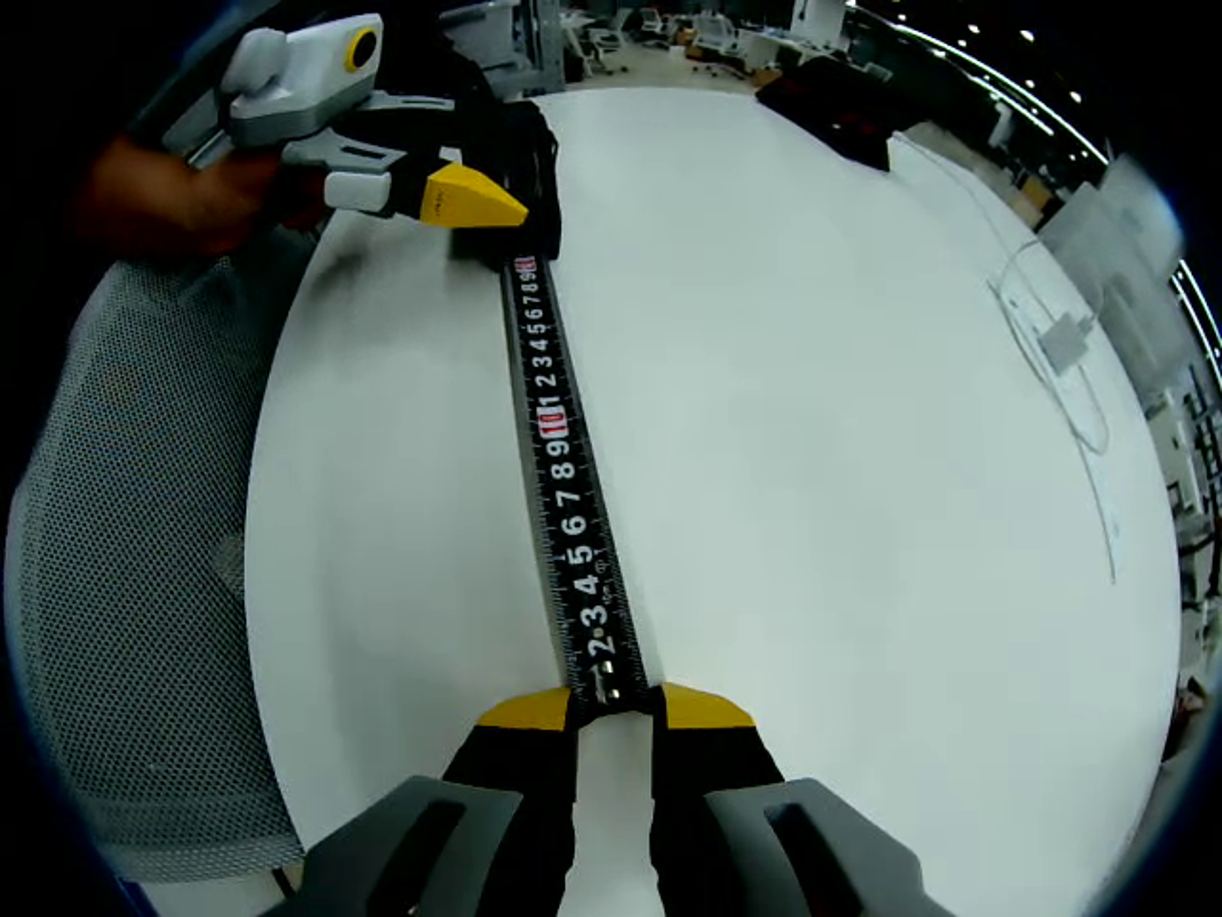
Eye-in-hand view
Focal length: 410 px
Looking at the picture, what's the actual width of the tape measure at (x=575, y=545)? Give it in m.
0.023 m or so.
How much distance separates the camera from the tape measure at (x=575, y=545)? Give it in m.
Estimated at 0.125 m.
